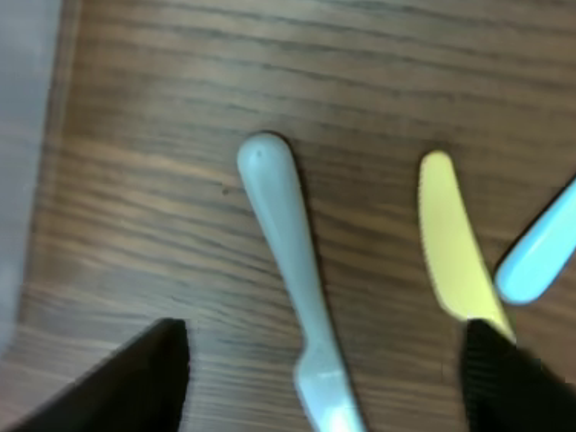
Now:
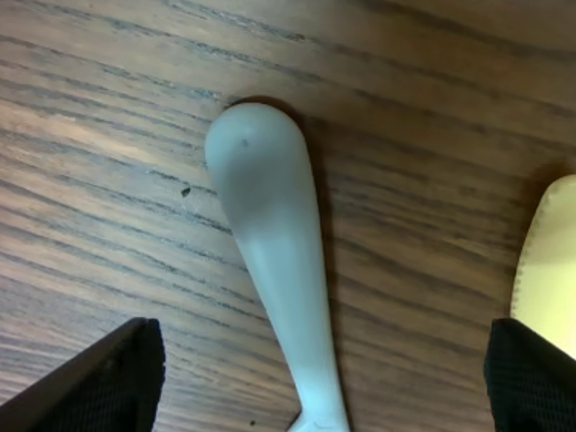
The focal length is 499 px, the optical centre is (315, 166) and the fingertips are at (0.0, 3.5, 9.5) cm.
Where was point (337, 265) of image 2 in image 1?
[317, 230]
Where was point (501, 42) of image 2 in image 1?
[385, 89]
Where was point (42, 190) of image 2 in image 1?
[140, 201]
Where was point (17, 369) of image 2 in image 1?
[111, 338]
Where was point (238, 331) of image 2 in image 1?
[260, 286]
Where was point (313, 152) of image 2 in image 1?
[296, 159]
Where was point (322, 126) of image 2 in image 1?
[300, 143]
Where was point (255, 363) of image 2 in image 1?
[272, 310]
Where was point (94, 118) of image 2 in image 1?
[174, 154]
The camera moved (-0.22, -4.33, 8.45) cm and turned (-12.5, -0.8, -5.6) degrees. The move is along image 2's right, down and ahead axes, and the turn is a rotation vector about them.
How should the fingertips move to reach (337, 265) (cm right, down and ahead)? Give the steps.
In image 1: (317, 230)
Lens distortion: small
With the camera's turn undone = (317, 230) rotated by (12.5, 0.8, 5.6) degrees = (323, 121)
Parallax in y = 121 - 265 = -144 px
Pixels from centre = 121 - 166 = -45 px
Depth = (focal length * move down - pixels from centre * move ahead) / parallax = (499 * (-4.33) - (-45) * 8.45) / (-144) = (-2160.67 - (-380.25)) / (-144) = -1780.42 / (-144) = 12.4 cm
Right of the camera = (x - centre x) * depth / focal length = (337 - 315) * 12.4 / 499 = 0.5 cm
Down from the camera = (y - centre y) * depth / focal length = (265 - 166) * 12.4 / 499 = 2.5 cm
From the fingertips = (right, down, depth) - fingertips = (0.5, 2.5, 12.4) - (0.0, 3.5, 9.5) = (0.5, -1.0, 2.9) cm
Between the fingers? no
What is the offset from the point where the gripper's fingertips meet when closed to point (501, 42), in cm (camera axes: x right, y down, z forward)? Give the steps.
In image 1: (385, 89)
Lens distortion: small
With the camera's turn undone = (385, 89) rotated by (12.5, 0.8, 5.6) degrees = (410, -20)
Parallax in x = 410 - 501 = -91 px
Pixels from centre = 410 - 315 = 95 px
Depth = (focal length * move right - pixels from centre * move ahead) / parallax = (499 * (-0.22) - 95 * 8.45) / (-91) = (-109.78 - 802.75) / (-91) = -912.53 / (-91) = 10.0 cm
Right of the camera = (x - centre x) * depth / focal length = (501 - 315) * 10.0 / 499 = 3.7 cm
Down from the camera = (y - centre y) * depth / focal length = (42 - 166) * 10.0 / 499 = -2.5 cm
From the fingertips = (right, down, depth) - fingertips = (3.7, -2.5, 10.0) - (0.0, 3.5, 9.5) = (3.7, -6.0, 0.5) cm
Between the fingers? no
